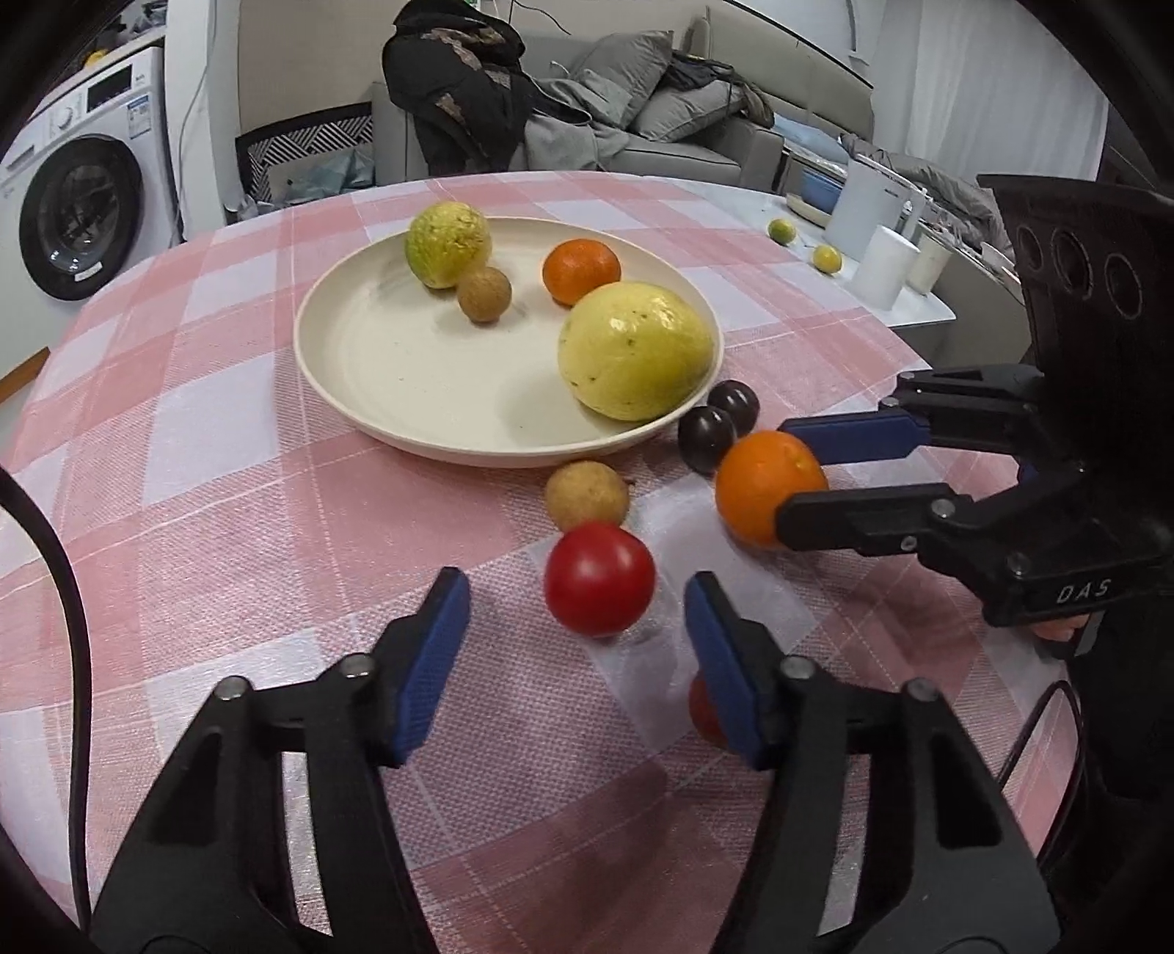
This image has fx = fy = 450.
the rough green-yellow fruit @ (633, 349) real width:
59mm
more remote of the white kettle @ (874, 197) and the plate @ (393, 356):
The white kettle
